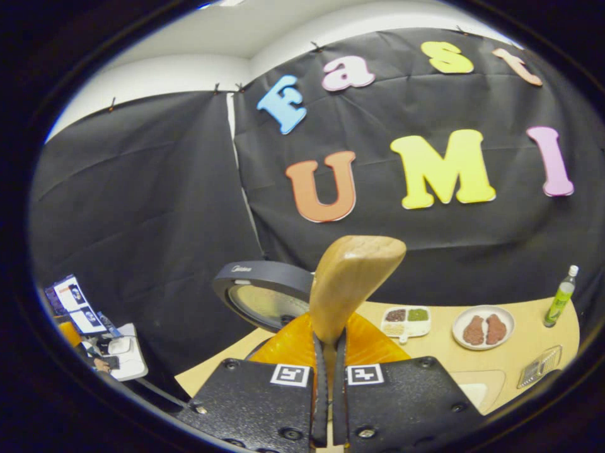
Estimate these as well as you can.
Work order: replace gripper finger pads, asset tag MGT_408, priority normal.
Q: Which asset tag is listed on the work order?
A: MGT_408
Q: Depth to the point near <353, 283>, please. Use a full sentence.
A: The picture puts the point near <353, 283> at a depth of 0.08 metres.
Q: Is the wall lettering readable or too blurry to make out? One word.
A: Readable
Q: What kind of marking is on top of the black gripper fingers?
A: Each finger has a square black-and-white fiducial-style tag on it.
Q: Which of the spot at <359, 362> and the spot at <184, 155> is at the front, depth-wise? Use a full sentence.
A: When the spot at <359, 362> and the spot at <184, 155> are compared by distance to the camera, the closer is the spot at <359, 362>.
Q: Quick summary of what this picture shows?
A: A fisheye view of a black gripper holding a wooden handle over a table with a lidded pan, a plate of meat and a bottle, with colorful letters on a black curtain behind.
